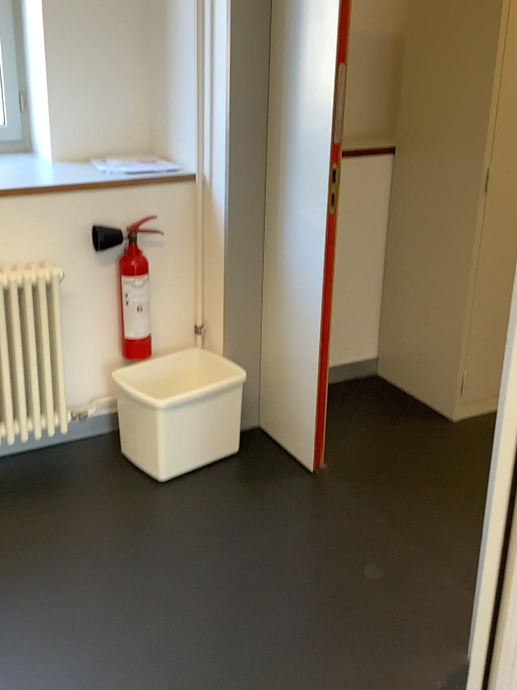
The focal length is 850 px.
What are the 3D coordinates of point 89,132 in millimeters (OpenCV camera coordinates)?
(-663, -833, 3255)

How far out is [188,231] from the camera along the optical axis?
3110 millimetres

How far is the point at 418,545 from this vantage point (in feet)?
8.52

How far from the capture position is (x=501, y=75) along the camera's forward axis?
113 inches

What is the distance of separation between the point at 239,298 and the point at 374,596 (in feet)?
3.74

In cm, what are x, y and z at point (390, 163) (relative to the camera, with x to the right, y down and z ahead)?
(54, -74, 346)

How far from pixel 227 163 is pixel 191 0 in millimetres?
590

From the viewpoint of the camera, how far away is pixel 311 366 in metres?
2.93

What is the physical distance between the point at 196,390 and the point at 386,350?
109 centimetres

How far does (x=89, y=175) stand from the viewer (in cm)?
293

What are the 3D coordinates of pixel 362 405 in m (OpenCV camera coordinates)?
(0.43, 0.25, 3.53)

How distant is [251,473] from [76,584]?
799 mm

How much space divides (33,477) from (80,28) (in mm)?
1655

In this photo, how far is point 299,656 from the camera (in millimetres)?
2151

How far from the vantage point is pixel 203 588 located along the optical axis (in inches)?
93.6

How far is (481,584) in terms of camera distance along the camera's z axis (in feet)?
4.56

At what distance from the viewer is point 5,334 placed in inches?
109

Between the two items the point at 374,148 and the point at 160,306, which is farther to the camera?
the point at 374,148

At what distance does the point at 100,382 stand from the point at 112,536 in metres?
0.63
